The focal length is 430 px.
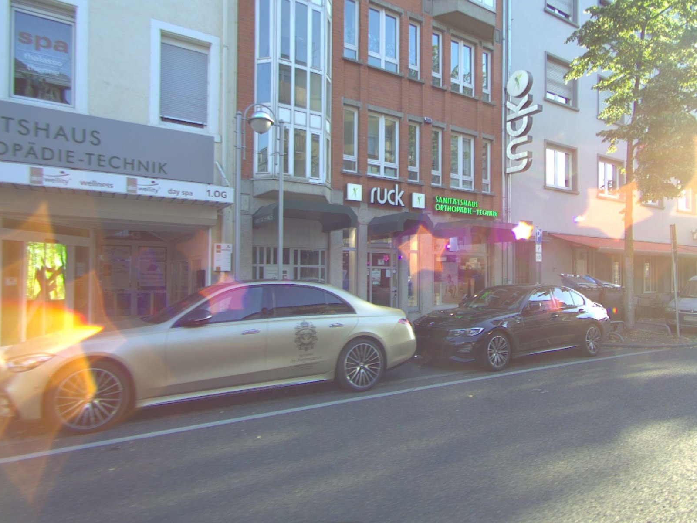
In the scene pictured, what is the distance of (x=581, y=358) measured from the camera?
8.02 meters

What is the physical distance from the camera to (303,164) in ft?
32.9

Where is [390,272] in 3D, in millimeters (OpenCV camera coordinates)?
(1200, 305, 12231)

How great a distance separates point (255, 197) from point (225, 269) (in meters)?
1.70

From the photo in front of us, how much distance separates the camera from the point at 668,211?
2043cm

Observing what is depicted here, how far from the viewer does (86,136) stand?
7143 mm

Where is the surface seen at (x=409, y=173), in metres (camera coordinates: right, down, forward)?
(1.80, -2.48, 12.58)

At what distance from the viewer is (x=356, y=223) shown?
11248mm

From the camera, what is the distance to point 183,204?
8.62 meters

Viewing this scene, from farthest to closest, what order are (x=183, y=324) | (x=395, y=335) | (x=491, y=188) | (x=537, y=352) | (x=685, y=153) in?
(x=491, y=188) > (x=685, y=153) > (x=537, y=352) > (x=395, y=335) > (x=183, y=324)

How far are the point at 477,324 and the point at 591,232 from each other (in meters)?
12.4

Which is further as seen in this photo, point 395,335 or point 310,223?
point 310,223

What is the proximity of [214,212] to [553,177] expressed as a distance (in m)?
12.7

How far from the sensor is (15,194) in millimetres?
6407

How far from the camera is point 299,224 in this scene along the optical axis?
34.4 feet

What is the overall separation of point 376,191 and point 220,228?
13.9ft

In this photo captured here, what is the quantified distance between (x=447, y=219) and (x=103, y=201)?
8.47m

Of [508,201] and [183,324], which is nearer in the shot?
[183,324]

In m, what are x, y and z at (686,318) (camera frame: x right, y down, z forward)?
(9.92, 1.62, 12.59)

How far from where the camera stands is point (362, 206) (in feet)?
37.0

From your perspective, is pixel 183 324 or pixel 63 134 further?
pixel 63 134

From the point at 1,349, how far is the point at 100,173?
3523 millimetres

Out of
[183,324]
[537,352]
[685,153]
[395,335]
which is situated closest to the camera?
[183,324]
